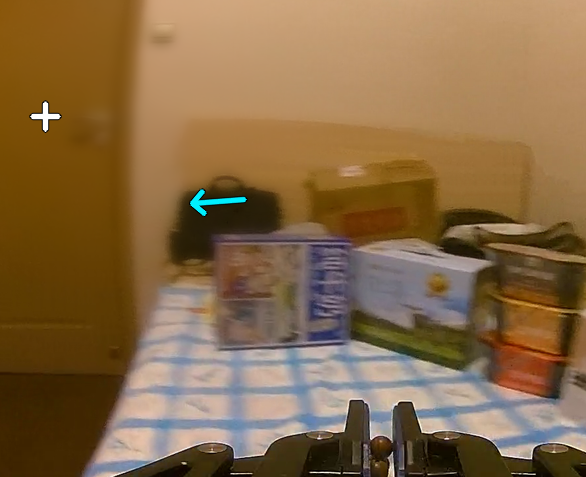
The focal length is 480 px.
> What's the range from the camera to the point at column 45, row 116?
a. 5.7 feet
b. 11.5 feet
a
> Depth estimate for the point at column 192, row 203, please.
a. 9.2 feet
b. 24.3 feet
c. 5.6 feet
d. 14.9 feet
c
